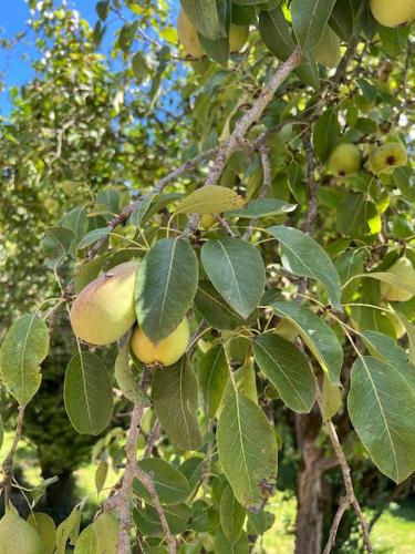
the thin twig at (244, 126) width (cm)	1.2
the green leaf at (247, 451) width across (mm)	42
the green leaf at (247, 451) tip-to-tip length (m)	0.089
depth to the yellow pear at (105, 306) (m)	0.694
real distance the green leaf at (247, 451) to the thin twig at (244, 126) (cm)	31.0
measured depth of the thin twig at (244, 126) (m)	0.891
